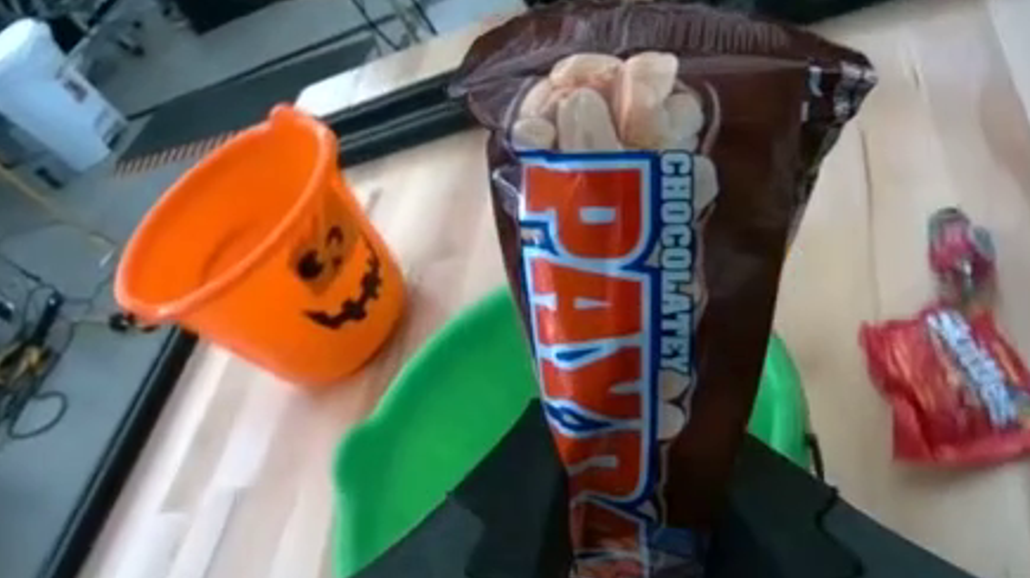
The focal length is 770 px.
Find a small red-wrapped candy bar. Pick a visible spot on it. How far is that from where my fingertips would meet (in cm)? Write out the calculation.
Where the fingertips would meet: at (617, 432), depth ~ 11.0 cm
Small red-wrapped candy bar: at (979, 418), depth ~ 31.5 cm
Forward = object depth - fingertip depth = 31.5 - 11.0 = 20.5 cm
Right of the fingertips ~ 16.9 cm
Down from the fingertips ~ 3.0 cm
Distance = sqrt(forward**2 + right**2 + down**2) = sqrt(20.5**2 + 16.9**2 + 3.0**2) = 26.7 cm
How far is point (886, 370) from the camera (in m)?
0.343
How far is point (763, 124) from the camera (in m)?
0.070
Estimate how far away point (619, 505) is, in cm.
8.2
